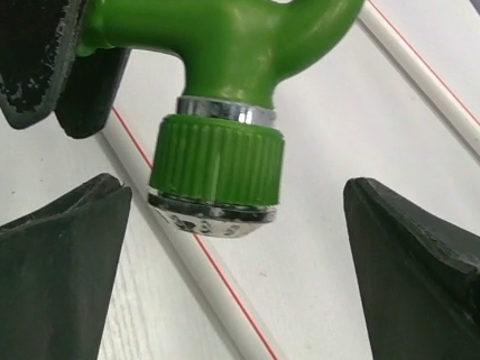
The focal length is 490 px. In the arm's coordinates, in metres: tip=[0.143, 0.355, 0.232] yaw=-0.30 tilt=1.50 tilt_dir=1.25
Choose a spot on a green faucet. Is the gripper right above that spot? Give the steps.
Green faucet: at (246, 40)
Spot straight below the gripper: (120, 342)
Offset right in the picture ≈ -0.015 m (measured in the arm's xy plane; from this camera angle, the point appears right of the landing spot)
Offset up in the picture ≈ 0.012 m
Picture right, in the arm's axes = (cos(yaw), sin(yaw)) = (cos(-0.30), sin(-0.30)) = (0.955, -0.296)
Picture up, in the arm's axes = (-sin(yaw), cos(yaw)) = (0.296, 0.955)
Move = offset right · picture right + offset up · picture up = -0.015 · (0.955, -0.296) + 0.012 · (0.296, 0.955) = (-0.011, 0.016) m
Target = tip + move = (0.143, 0.355) + (-0.011, 0.016) = (0.132, 0.371) m
Distance to move = √((-0.011)² + 0.016²) = 0.019 m
Lined up (within 0.02 m)? 0.019 < 0.02, so yes
